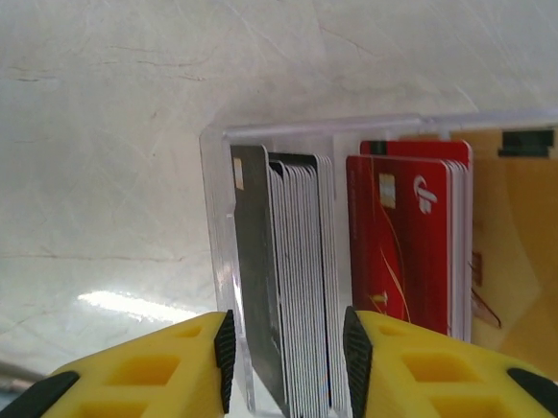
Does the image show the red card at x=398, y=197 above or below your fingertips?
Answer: above
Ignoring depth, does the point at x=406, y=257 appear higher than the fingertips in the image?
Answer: yes
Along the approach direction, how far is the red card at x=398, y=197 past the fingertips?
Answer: 38 mm
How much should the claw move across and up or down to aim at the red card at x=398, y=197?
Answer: right 34 mm, up 18 mm
